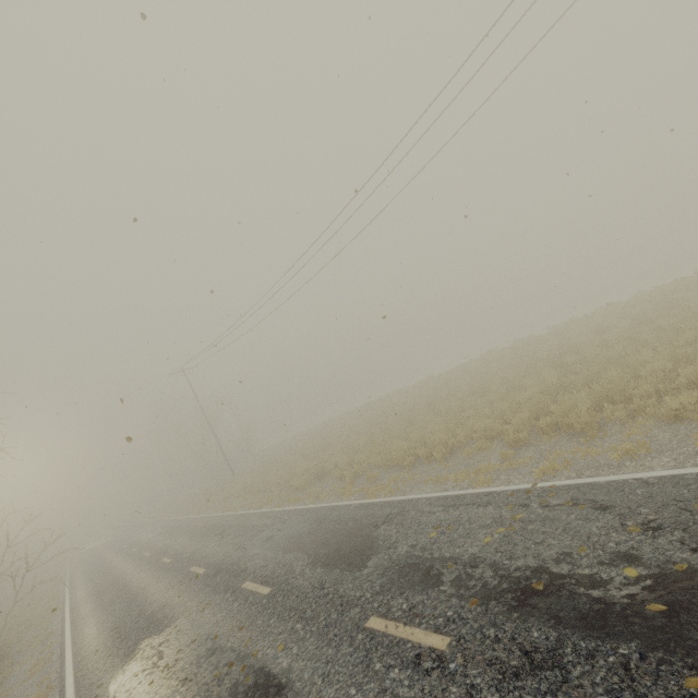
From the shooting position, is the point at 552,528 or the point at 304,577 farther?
the point at 304,577

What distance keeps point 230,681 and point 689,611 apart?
6250 mm

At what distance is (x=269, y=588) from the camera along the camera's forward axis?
7.88 meters

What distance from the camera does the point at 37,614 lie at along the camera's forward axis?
19.7m

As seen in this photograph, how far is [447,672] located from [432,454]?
8.00 m

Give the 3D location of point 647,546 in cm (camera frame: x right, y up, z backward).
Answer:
(352, -234, -412)

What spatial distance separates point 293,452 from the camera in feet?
96.4

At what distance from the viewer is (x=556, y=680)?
3.23 metres

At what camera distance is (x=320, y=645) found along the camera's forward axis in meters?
5.29

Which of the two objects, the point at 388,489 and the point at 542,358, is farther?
the point at 542,358

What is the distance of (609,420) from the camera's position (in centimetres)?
795

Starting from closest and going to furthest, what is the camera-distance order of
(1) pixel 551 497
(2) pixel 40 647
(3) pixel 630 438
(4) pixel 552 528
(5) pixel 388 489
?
(4) pixel 552 528 → (1) pixel 551 497 → (3) pixel 630 438 → (5) pixel 388 489 → (2) pixel 40 647

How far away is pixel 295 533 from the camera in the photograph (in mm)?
10562

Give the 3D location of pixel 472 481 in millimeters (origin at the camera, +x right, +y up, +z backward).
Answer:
(3023, -3236, -8523)

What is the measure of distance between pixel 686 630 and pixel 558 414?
634 centimetres

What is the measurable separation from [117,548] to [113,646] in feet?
76.4

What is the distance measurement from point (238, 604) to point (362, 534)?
3178 millimetres

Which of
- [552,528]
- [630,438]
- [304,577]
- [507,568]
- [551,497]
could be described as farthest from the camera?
[304,577]

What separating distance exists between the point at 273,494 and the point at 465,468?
39.5 ft

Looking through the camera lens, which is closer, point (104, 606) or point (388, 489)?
point (388, 489)

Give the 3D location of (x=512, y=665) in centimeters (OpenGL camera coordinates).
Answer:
(166, -323, -355)

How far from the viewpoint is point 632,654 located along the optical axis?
10.2 ft
